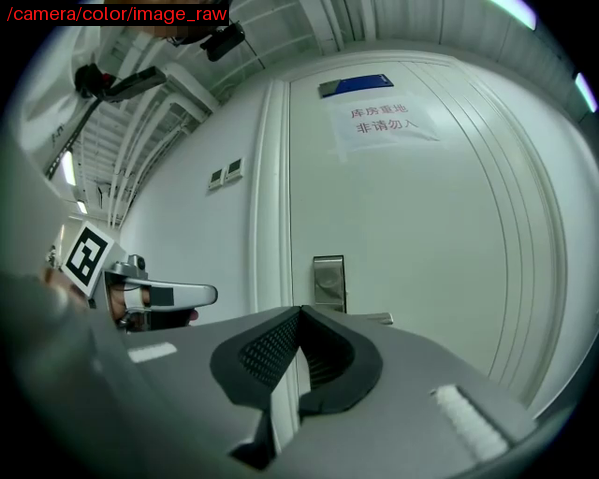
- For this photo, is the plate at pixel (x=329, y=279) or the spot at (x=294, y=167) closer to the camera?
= plate at pixel (x=329, y=279)
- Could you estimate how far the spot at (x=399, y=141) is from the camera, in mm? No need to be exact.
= 285
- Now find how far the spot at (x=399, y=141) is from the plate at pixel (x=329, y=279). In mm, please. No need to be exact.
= 396
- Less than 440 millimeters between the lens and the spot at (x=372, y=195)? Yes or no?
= Yes
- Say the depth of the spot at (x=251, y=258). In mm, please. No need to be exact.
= 361
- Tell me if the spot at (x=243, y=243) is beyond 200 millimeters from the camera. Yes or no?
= Yes
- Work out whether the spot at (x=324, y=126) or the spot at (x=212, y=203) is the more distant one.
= spot at (x=212, y=203)
